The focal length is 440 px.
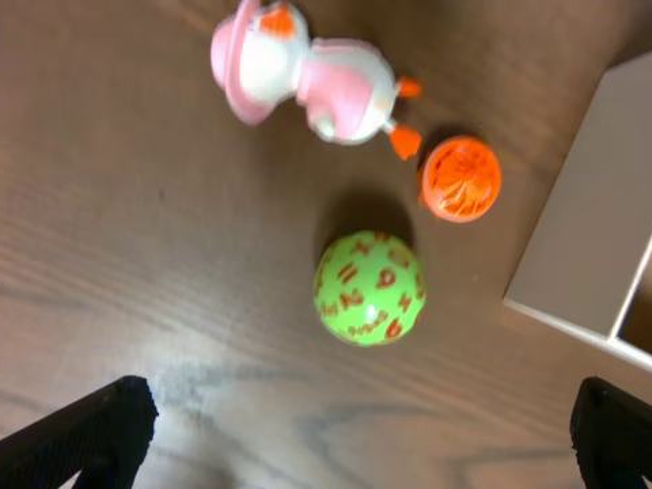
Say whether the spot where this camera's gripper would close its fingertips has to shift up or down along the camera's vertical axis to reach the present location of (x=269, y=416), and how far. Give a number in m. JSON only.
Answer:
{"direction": "down", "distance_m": 0.079}

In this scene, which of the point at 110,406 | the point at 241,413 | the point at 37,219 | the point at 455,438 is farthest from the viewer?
the point at 455,438

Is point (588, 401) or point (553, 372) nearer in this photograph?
point (588, 401)

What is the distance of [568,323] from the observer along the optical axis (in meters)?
0.249

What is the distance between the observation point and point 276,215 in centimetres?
28.4

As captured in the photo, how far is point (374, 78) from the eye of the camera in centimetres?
23.7

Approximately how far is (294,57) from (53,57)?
0.142 metres

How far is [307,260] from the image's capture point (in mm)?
289

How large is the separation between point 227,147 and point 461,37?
6.83 inches

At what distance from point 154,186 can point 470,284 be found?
218 millimetres

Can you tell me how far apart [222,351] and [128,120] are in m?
0.152

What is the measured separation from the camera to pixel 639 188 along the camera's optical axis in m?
0.234

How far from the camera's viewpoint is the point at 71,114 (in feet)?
0.868

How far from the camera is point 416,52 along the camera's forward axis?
0.290 meters

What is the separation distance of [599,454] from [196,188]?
247 millimetres

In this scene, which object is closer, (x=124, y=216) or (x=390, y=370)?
(x=124, y=216)

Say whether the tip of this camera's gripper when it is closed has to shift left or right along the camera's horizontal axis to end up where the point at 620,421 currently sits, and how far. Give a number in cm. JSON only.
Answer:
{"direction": "right", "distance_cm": 4.9}

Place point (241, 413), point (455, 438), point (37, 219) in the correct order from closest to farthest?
point (37, 219) < point (241, 413) < point (455, 438)

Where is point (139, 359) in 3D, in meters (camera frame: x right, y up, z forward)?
(-0.115, -0.071, 0.279)

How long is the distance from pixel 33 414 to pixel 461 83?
34.2 centimetres

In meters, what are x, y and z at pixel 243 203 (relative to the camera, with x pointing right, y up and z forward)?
(-0.051, 0.026, 0.281)

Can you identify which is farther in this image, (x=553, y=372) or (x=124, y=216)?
(x=553, y=372)

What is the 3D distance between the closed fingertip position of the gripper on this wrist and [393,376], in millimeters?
220

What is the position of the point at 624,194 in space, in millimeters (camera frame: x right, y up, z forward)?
(173, 29, 244)

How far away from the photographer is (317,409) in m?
0.297

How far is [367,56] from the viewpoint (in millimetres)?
243

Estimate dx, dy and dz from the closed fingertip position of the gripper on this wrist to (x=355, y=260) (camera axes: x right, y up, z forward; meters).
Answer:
(0.011, 0.025, 0.142)
